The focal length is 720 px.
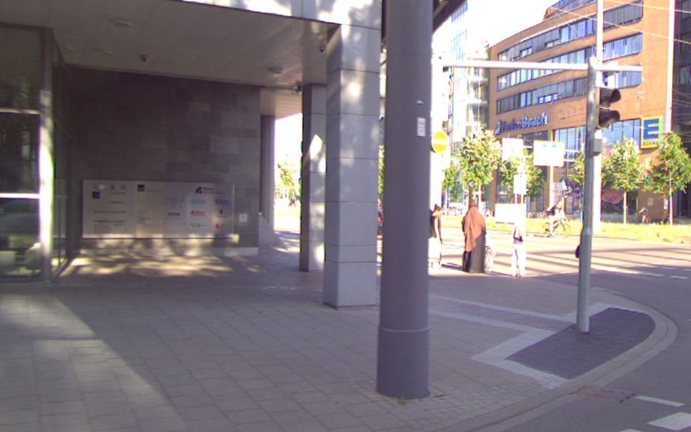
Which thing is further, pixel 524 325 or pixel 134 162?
pixel 134 162

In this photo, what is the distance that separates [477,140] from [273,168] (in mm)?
21232

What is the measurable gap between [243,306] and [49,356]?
3.42 metres

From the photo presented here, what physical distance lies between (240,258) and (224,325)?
29.7ft

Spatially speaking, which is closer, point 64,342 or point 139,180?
point 64,342

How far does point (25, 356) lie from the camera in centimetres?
668

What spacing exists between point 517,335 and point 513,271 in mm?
9238

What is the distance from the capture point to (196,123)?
18.7m

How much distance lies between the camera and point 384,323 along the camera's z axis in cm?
604

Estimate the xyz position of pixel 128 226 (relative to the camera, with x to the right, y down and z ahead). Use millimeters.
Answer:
(-5244, 243, 18055)

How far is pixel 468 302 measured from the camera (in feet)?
36.8

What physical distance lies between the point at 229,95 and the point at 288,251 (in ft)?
15.0

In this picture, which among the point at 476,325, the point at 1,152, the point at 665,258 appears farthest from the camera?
the point at 665,258

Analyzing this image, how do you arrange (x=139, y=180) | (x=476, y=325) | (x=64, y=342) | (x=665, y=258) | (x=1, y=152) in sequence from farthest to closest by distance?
(x=665, y=258)
(x=139, y=180)
(x=1, y=152)
(x=476, y=325)
(x=64, y=342)

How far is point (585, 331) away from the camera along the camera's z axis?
907 cm

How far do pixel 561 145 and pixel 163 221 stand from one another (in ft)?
184

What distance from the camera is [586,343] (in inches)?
328

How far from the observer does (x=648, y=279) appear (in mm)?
16237

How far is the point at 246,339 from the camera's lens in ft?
25.3

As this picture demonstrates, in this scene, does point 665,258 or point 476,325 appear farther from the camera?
point 665,258

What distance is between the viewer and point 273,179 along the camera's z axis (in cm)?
2505

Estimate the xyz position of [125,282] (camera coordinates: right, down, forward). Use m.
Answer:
(-3.40, 1.00, 11.53)

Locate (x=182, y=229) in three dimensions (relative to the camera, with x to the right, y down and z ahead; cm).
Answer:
(-408, 32, 1855)
